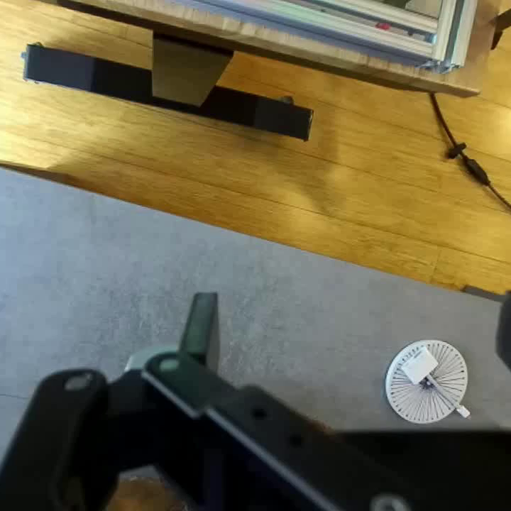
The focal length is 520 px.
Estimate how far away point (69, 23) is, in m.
1.231
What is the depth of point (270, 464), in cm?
8.1
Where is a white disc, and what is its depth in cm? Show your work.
Position in the image: (417, 402)
Edges: (396, 411), (457, 349)
Apparent size = √((457 − 396)² + (411 − 349)²) = 87 px
Physical size ≈ 10.5 cm
Distance = focal length × physical size / apparent size = 520 × 10.5 / 87 = 62.8 cm
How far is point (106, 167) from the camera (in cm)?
128.5
